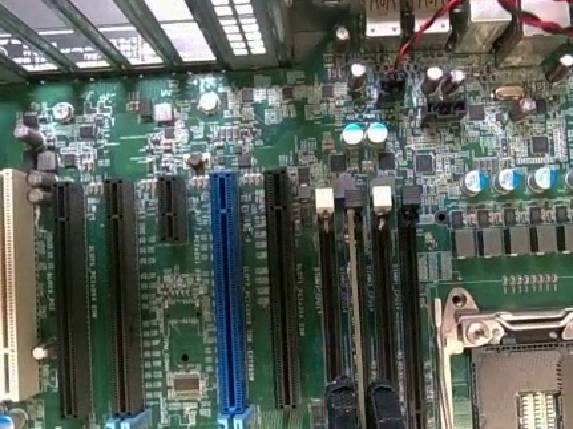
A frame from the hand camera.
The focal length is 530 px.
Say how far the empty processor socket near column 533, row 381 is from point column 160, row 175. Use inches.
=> 6.5 in
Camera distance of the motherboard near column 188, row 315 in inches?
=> 8.0 in
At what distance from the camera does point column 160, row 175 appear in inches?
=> 8.3 in
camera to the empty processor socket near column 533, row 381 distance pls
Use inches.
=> 7.4 in
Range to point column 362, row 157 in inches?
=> 8.1 in
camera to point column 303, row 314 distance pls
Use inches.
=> 7.9 in
